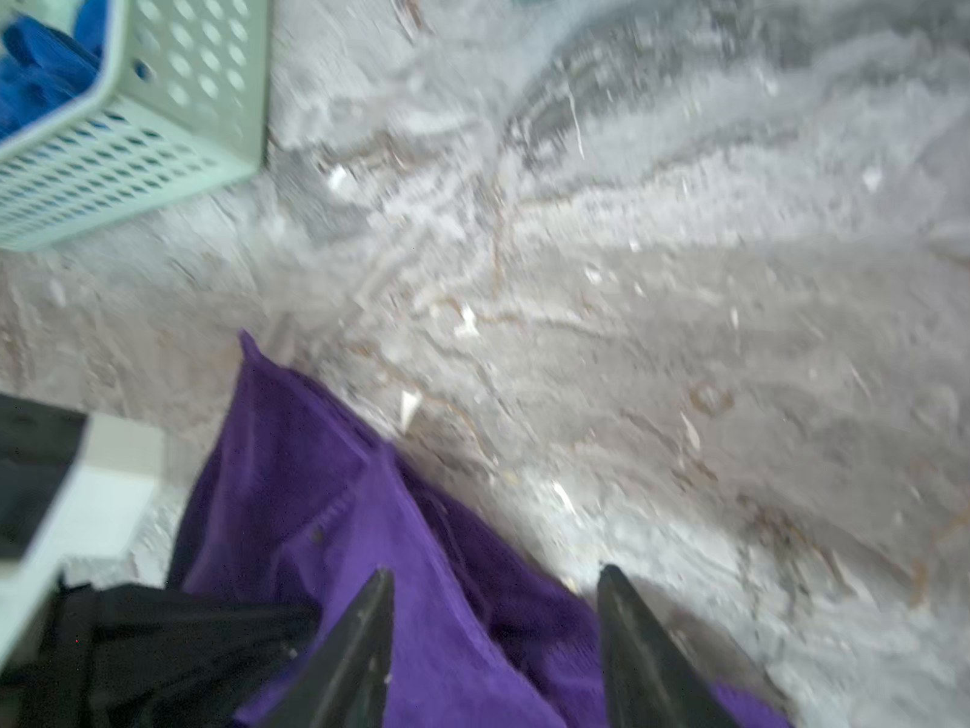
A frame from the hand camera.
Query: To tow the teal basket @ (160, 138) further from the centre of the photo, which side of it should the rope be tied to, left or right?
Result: left
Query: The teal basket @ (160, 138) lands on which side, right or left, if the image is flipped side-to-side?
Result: right
